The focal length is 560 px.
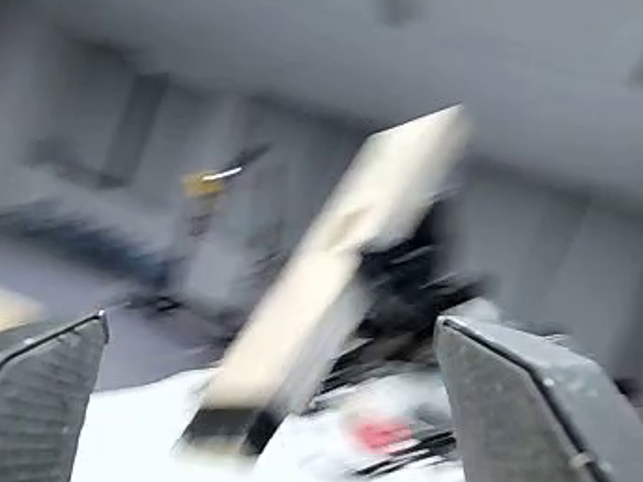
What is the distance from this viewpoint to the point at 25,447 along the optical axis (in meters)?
0.068

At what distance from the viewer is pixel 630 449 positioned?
2.25 inches

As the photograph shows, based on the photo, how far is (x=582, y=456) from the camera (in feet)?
0.184

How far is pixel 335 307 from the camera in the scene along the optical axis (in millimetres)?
239

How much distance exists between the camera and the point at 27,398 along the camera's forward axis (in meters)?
0.069

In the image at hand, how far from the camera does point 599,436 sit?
0.058 metres

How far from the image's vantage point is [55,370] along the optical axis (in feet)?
0.253

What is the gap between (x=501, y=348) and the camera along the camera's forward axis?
0.247 feet
